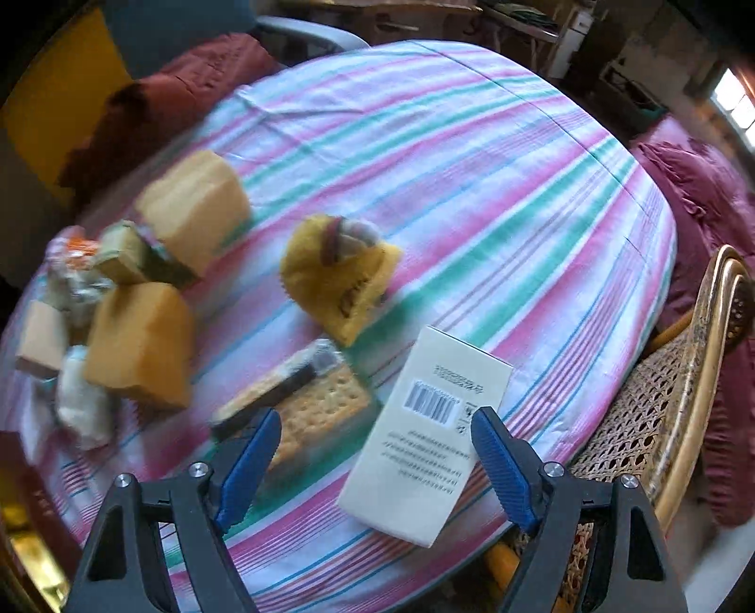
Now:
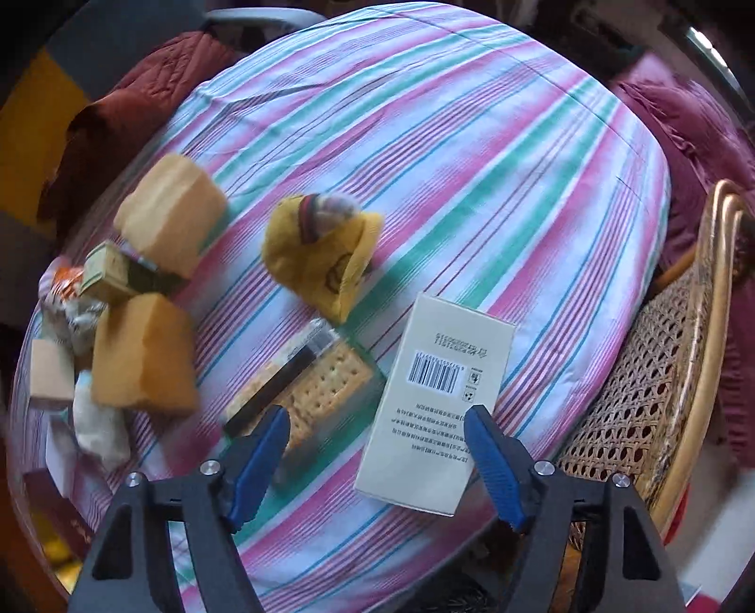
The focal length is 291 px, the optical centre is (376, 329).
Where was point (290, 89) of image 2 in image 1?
[328, 111]
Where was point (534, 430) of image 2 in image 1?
hidden
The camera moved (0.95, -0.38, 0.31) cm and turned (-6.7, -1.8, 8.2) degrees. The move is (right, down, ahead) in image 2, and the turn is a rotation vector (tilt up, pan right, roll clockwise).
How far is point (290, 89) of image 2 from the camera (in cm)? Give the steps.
In image 1: (328, 111)
Lens distortion: too large to triangulate
Depth ≈ 22.2 cm
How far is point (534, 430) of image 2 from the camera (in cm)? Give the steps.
In image 1: hidden, so can't triangulate
Depth ≈ 17.4 cm
